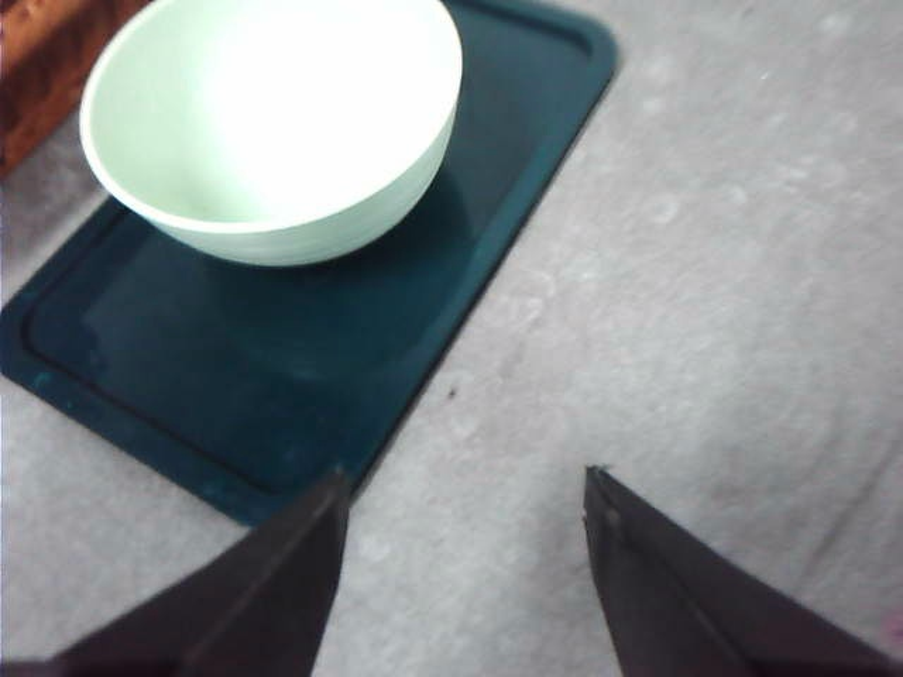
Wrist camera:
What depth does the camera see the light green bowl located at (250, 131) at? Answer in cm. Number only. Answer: 27.3
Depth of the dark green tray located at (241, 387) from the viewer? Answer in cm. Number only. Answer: 23.5
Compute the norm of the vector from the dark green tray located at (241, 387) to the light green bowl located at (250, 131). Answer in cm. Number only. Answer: 11.3
